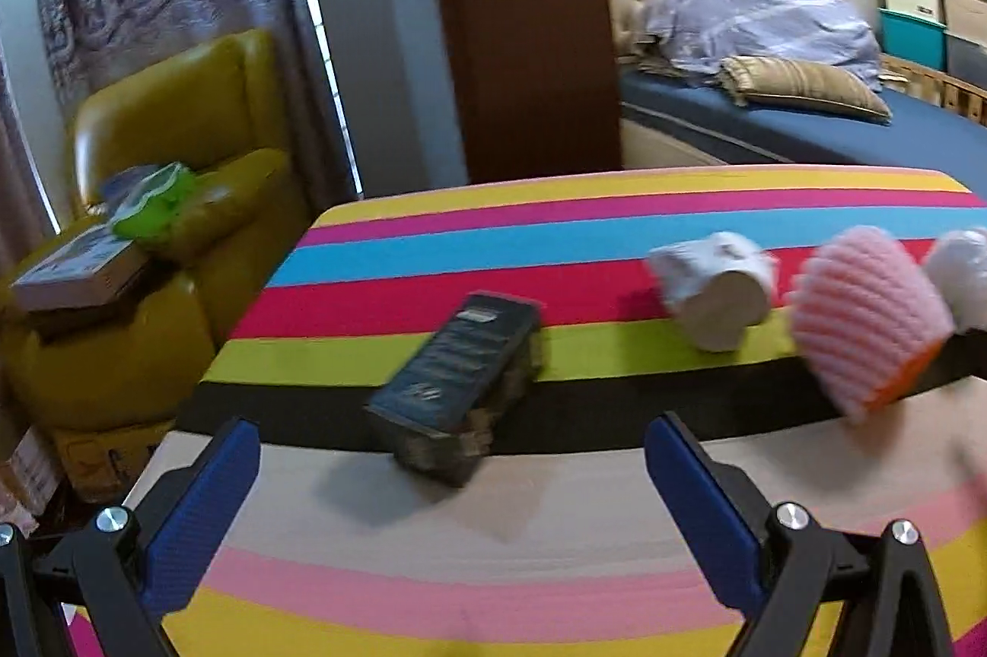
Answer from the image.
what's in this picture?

A gripper with two blue-padded fingers faces a table with a colorful striped cover holding a dark box, a white object and a pink ribbed item, with an armchair and a bed in the background.

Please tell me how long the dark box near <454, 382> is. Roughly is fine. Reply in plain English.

Looks like 10 centimeters.

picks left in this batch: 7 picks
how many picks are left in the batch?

There are 7 picks left in the batch.

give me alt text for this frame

Robot gripper over a striped tabletop with a few small objects in a home.

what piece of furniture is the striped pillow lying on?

the bed with the blue cover

